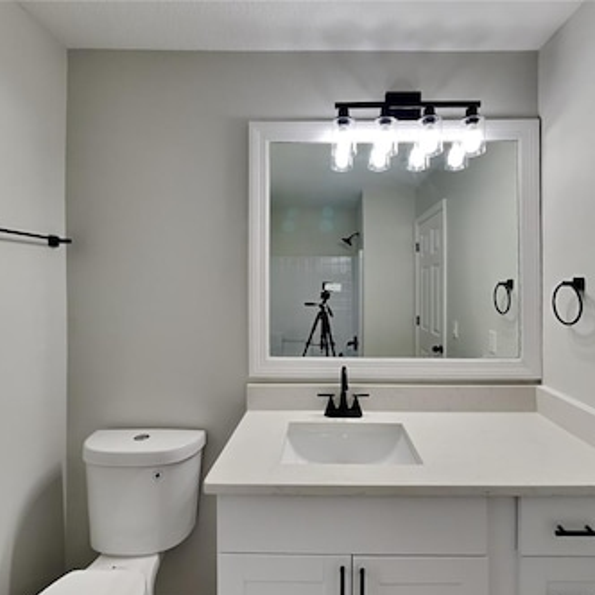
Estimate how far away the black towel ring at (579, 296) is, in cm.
158.5
